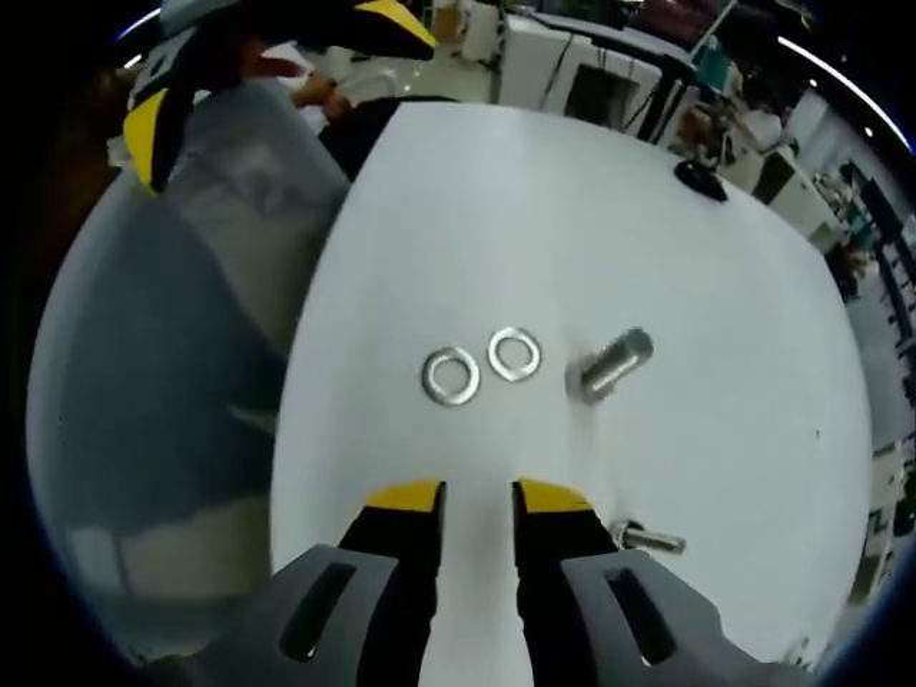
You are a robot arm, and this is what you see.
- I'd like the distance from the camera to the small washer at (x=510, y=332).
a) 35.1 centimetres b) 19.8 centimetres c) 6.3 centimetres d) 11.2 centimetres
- b
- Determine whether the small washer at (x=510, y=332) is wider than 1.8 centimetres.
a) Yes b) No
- a
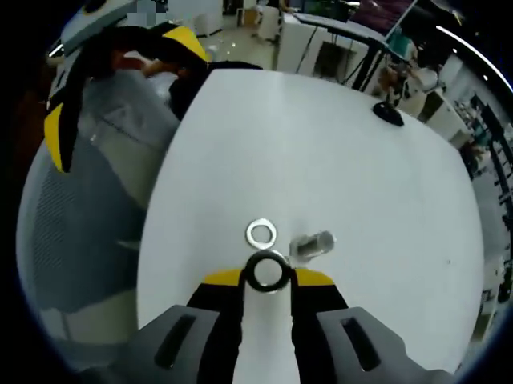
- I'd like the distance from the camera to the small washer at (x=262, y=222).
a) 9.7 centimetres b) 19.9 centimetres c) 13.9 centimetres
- b
